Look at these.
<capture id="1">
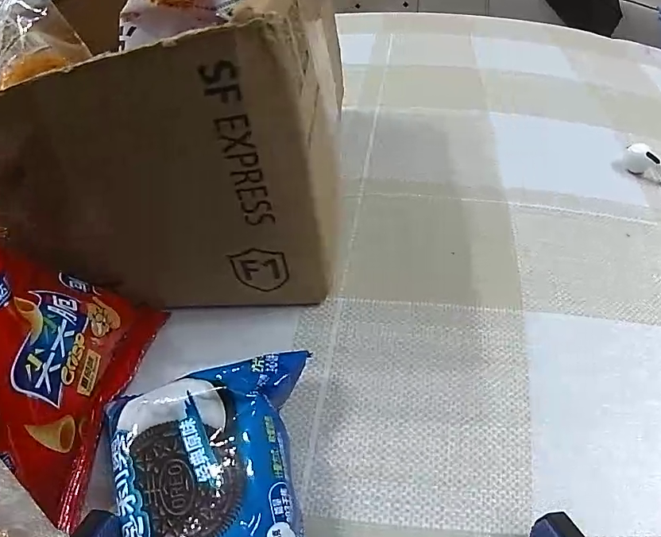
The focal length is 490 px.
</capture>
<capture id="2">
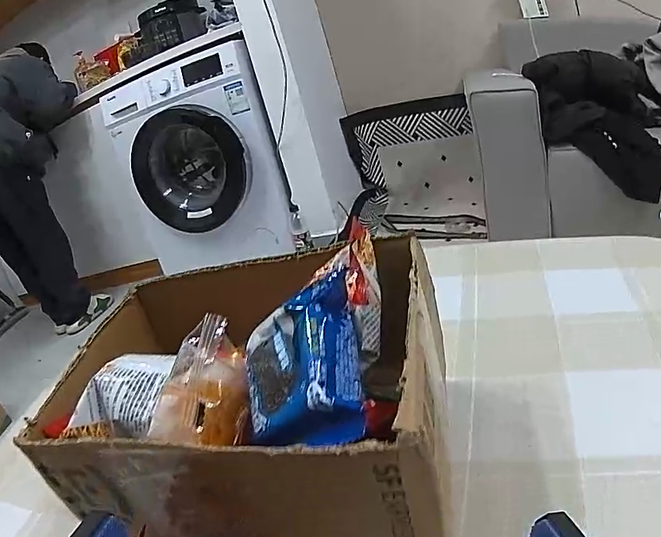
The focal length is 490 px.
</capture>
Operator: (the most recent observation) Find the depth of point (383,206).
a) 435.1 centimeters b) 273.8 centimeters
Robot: b
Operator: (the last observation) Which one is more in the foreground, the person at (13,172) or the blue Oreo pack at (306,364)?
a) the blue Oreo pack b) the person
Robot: a
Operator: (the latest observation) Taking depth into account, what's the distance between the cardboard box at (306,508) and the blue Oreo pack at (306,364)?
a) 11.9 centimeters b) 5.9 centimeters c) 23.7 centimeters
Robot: b
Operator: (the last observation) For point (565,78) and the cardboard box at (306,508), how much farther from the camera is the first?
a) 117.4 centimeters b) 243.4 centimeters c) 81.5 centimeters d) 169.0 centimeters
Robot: a
